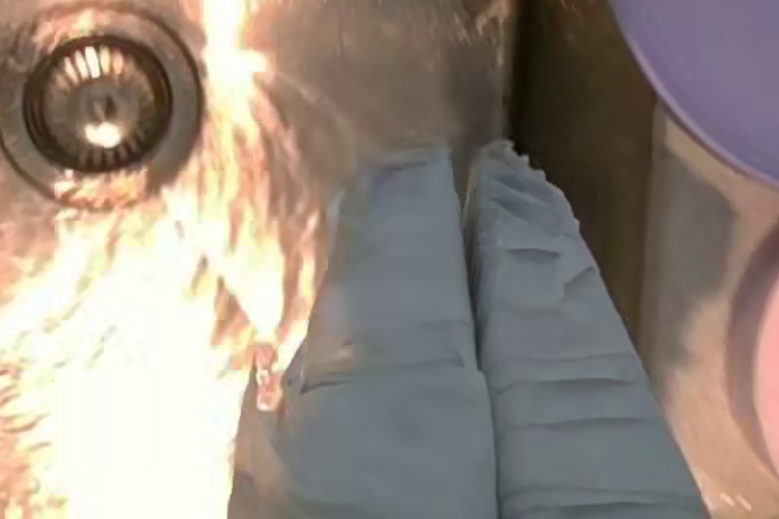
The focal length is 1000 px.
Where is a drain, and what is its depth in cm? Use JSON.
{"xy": [94, 87], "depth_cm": 59.0}
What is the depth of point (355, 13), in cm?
61.0
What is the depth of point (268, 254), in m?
0.595
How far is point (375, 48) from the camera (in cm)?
60.9
